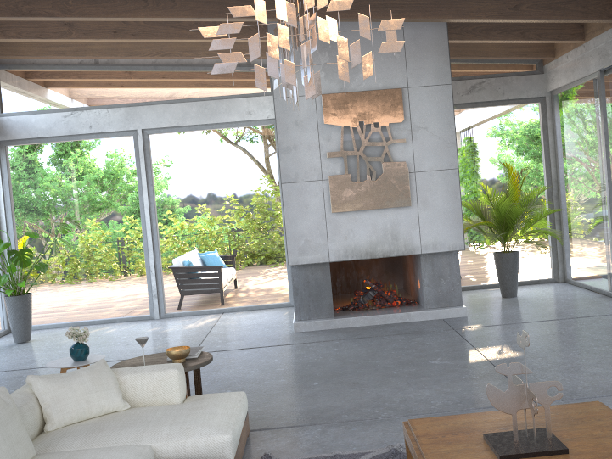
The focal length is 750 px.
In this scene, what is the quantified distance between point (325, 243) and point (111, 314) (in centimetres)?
384

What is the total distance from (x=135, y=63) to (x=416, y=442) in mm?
8399

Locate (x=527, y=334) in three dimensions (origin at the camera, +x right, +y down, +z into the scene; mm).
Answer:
(949, 451, 3190)

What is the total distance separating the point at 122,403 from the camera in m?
4.70

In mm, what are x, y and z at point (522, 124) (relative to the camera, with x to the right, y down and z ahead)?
(3113, -1514, 10680)

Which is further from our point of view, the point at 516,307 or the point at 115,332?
the point at 115,332

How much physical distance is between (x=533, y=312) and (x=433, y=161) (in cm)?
207

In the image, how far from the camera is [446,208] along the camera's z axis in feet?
28.2

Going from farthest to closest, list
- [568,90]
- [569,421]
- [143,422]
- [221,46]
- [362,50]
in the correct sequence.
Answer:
1. [568,90]
2. [362,50]
3. [143,422]
4. [569,421]
5. [221,46]

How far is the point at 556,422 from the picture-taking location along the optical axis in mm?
3570

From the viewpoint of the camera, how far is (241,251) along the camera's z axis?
1076 cm

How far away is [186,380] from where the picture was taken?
17.1ft

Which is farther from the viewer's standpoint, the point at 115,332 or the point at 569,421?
the point at 115,332

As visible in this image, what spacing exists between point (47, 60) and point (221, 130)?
8.56 ft

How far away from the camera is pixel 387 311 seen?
883 cm

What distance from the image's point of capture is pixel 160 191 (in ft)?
35.2

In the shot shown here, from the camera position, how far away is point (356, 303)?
9.22m

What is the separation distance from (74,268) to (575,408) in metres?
8.43

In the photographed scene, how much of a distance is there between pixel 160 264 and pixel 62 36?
339 centimetres

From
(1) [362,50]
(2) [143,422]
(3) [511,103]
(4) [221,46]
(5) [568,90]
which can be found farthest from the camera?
(3) [511,103]

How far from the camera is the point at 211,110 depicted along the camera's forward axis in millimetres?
10625

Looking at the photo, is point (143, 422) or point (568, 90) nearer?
point (143, 422)

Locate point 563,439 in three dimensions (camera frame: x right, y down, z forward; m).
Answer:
(1.15, 0.94, 3.32)
